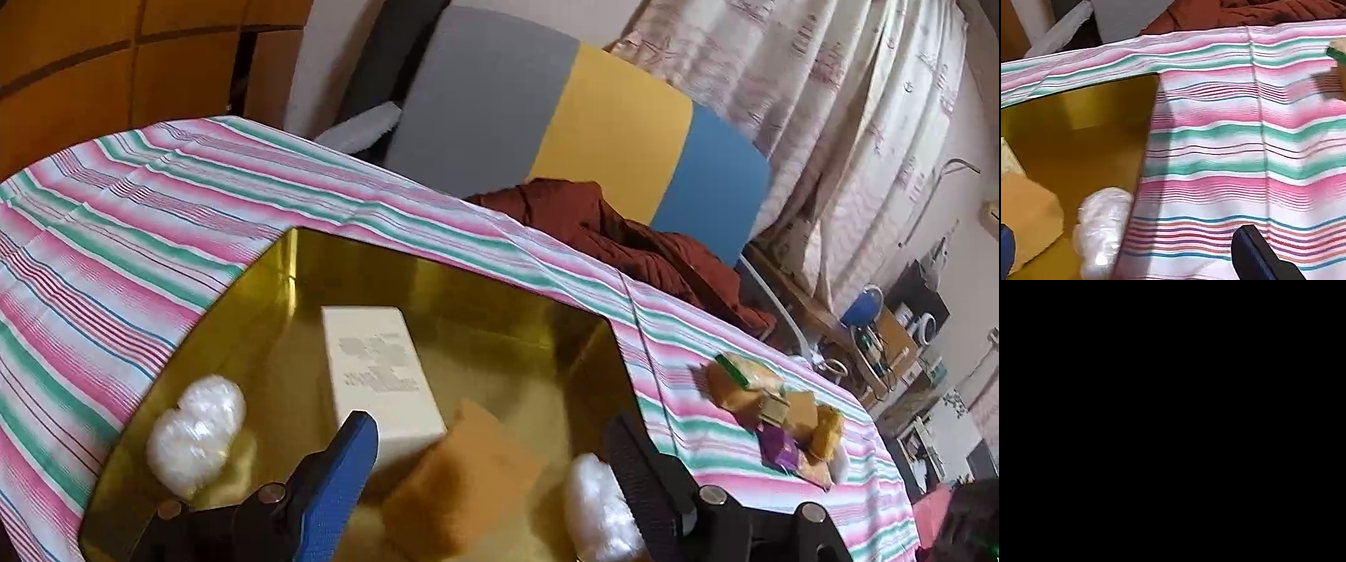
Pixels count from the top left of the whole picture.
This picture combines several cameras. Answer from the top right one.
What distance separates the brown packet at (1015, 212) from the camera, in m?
0.203

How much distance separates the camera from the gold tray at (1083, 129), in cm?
35.6

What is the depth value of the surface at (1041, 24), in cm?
138.1

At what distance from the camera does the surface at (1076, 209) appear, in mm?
259

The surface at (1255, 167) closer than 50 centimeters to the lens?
yes

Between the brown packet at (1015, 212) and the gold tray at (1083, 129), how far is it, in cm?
16.6

